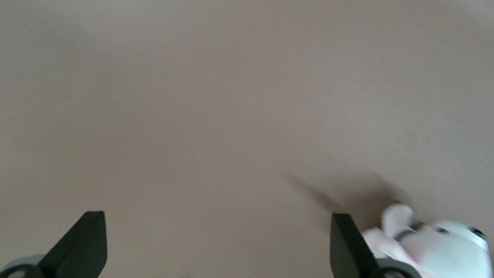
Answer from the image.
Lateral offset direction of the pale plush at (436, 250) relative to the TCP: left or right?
Right, I think.
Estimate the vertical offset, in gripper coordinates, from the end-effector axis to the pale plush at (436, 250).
Move 0.145 metres down.
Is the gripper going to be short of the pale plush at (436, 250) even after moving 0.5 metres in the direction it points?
no
